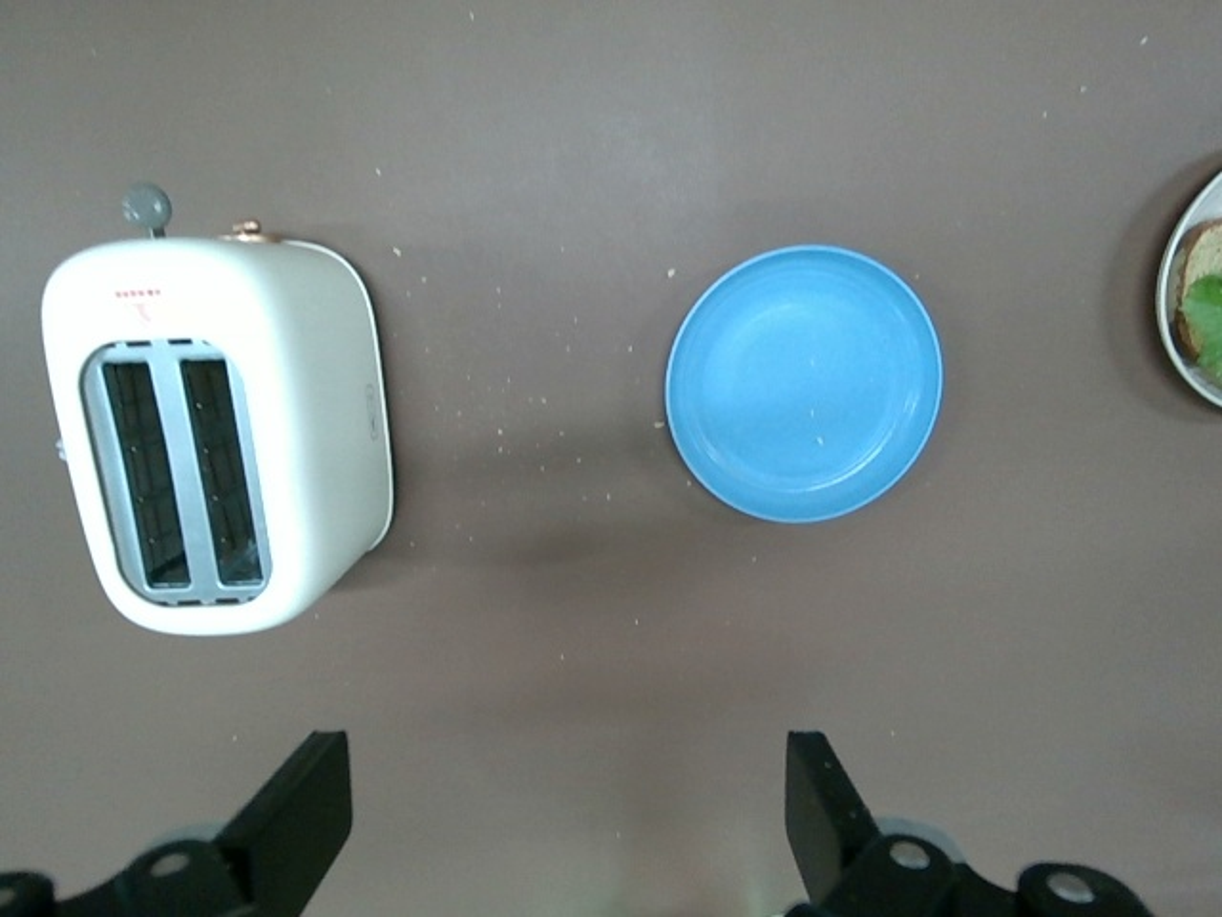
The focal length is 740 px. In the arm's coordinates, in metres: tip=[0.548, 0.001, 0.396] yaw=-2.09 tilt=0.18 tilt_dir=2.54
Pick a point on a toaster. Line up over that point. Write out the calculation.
Toaster: pixel (214, 363)
Going straight down, the gripper lands at: (610, 404)
Offset right in the picture ≈ -0.222 m
Offset up in the picture ≈ 0.053 m
Picture right, in the arm's axes = (cos(yaw), sin(yaw)) = (cos(-2.09), sin(-2.09)) = (-0.496, -0.868)
Picture up, in the arm's axes = (-sin(yaw), cos(yaw)) = (0.868, -0.496)
Move = offset right × picture right + offset up × picture up = -0.222 × (-0.496, -0.868) + 0.053 × (0.868, -0.496) = (0.156, 0.166) m
Target = tip + move = (0.548, 0.001) + (0.156, 0.166) = (0.704, 0.167) m
Length of the move = √(0.156² + 0.166²) = 0.228 m
Lined up to begin with (within 0.02 m)? 0.228 ≥ 0.02, so no
